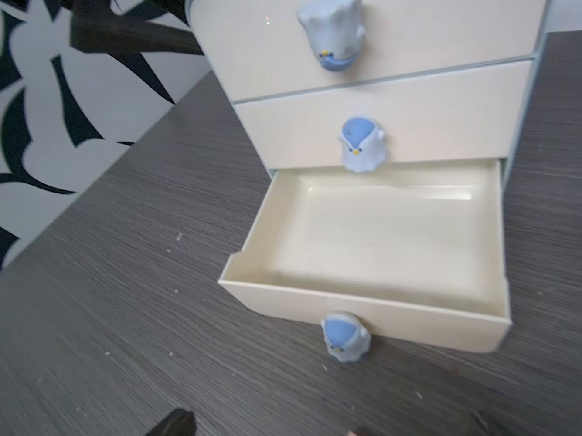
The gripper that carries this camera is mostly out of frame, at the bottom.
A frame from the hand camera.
the bottom knob near (345, 338) distance from fingertips: 7 cm
